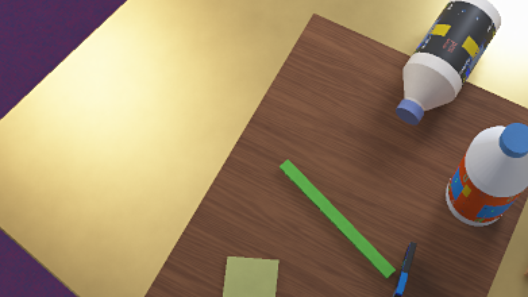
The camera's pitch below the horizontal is 68 degrees.
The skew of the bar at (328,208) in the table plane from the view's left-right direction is 49 degrees.
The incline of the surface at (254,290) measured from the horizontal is 0 degrees.
